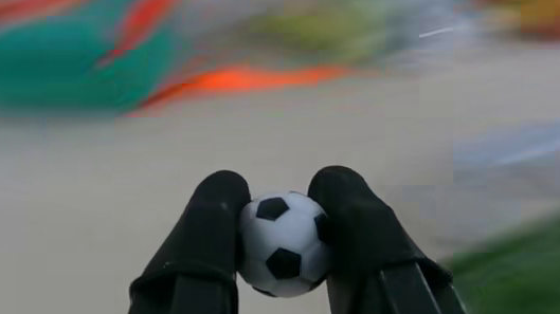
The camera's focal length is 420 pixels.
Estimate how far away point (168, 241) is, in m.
0.069
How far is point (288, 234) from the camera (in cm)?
7.6
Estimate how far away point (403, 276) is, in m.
0.062
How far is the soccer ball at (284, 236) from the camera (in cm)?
8.0
